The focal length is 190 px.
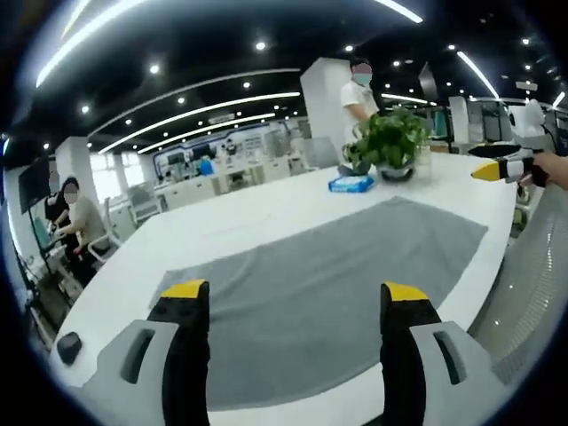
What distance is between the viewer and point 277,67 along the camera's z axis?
3.383m

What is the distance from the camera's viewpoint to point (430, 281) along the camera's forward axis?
213 mm

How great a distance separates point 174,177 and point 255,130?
2.978m

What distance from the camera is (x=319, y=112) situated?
149.00 inches

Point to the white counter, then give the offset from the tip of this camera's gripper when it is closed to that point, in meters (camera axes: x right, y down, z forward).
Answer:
(257,214), offset (-0.117, -0.026, 0.538)

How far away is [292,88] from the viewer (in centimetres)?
488.8

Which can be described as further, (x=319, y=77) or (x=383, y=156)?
(x=319, y=77)

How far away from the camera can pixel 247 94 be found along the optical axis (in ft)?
14.959

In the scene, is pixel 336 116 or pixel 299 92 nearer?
pixel 336 116

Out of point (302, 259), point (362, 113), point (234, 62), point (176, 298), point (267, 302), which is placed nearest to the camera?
point (176, 298)

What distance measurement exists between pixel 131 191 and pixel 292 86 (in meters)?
4.949

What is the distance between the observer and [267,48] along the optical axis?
2576mm

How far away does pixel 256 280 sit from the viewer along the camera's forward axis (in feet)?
1.048

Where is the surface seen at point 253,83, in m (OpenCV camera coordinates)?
(-0.989, -3.188, 4.047)

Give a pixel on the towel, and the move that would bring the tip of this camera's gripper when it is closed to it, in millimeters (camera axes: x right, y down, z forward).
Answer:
(328,293), offset (58, 78, 133)

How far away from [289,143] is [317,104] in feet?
4.003

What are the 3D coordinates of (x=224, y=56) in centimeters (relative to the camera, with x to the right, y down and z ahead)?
(-122.3, -273.2, 242.8)

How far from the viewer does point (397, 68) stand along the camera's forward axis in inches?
133.99

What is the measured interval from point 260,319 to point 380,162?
0.683 metres
